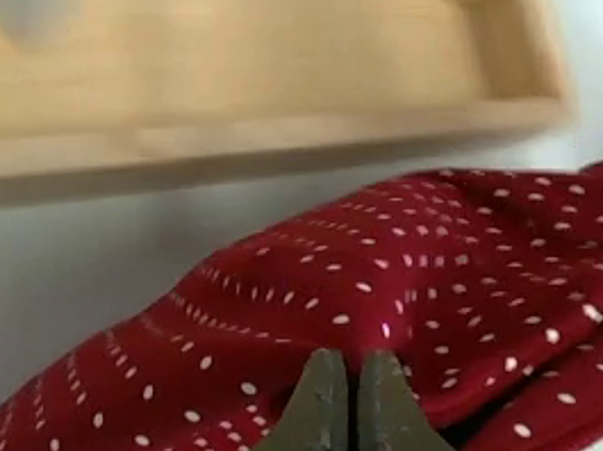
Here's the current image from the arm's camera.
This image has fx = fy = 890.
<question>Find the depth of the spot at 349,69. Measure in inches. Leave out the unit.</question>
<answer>20.1</answer>
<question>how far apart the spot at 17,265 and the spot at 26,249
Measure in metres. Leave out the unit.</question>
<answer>0.008</answer>
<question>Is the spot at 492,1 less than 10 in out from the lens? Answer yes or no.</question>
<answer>no</answer>
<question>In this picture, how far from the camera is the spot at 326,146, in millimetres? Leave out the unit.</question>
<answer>439</answer>
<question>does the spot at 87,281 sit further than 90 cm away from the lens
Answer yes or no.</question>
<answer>no</answer>
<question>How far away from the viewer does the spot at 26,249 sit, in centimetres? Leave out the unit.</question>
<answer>40.0</answer>
